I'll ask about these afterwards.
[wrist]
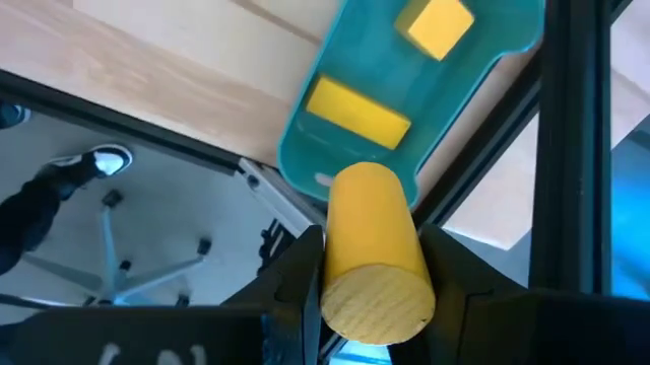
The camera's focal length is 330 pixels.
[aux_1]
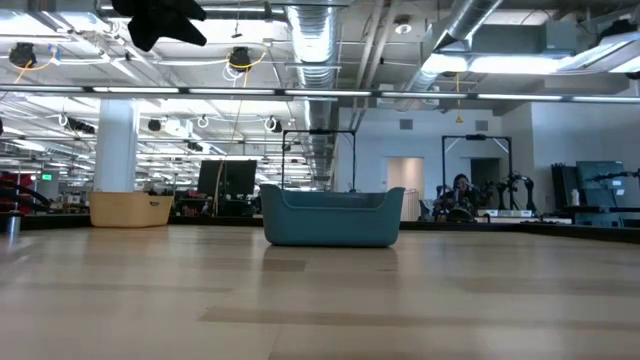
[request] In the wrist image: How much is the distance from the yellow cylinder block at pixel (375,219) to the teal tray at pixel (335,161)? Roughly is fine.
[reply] That's roughly 0.18 m.
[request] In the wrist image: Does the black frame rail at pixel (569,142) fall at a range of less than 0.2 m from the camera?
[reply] Yes.
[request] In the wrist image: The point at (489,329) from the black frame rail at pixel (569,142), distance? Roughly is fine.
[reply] Around 0.12 m, point to point.
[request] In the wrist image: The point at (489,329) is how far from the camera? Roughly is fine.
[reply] About 0.05 m.
